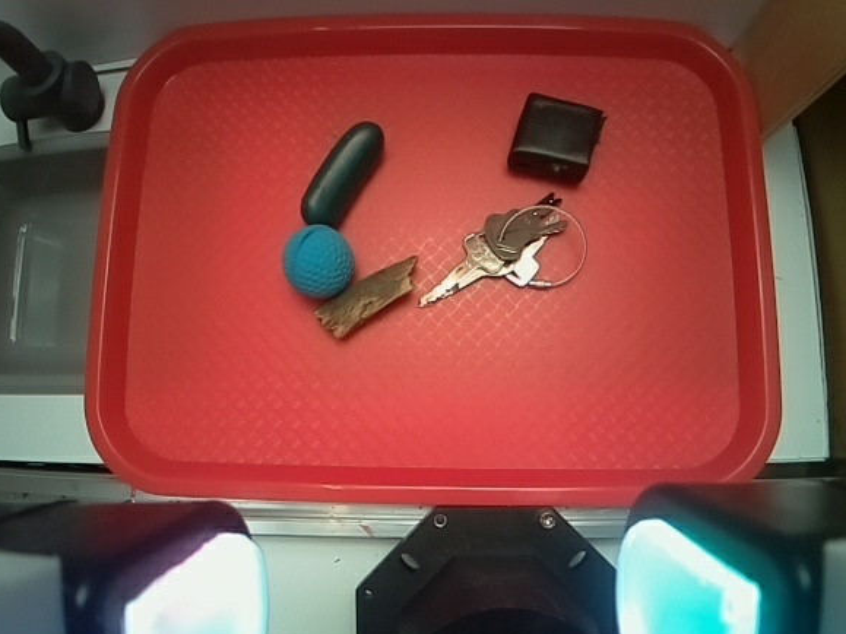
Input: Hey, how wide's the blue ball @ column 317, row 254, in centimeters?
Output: About 3.9 cm.
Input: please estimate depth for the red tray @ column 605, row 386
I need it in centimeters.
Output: About 28.9 cm.
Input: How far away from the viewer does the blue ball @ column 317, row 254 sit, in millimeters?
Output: About 261 mm.
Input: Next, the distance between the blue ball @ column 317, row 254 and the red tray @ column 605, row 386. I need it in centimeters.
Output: About 18.4 cm.
